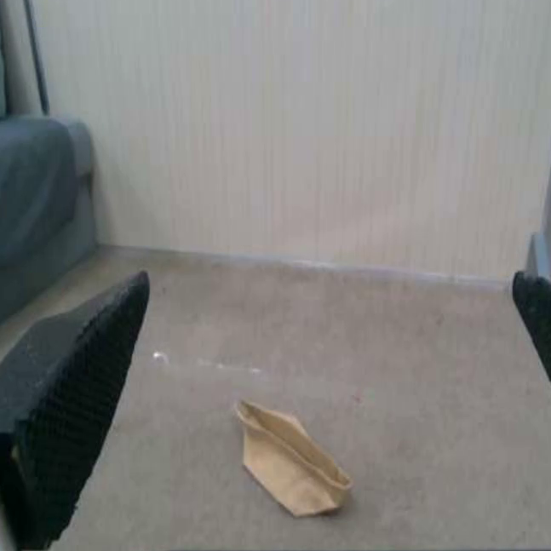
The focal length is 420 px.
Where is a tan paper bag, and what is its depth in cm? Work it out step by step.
Pixel: (291, 461)
Edge pixels: (237, 405), (331, 511)
Size in the image = √((331 - 237)² + (511 - 405)²) = 142 px
Actual size ≈ 21.0 cm
Distance = focal length × actual size / size in the image = 420 × 21.0 / 142 = 62.1 cm
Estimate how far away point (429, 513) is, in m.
0.54
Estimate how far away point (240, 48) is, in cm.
100.9
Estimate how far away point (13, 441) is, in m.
0.07
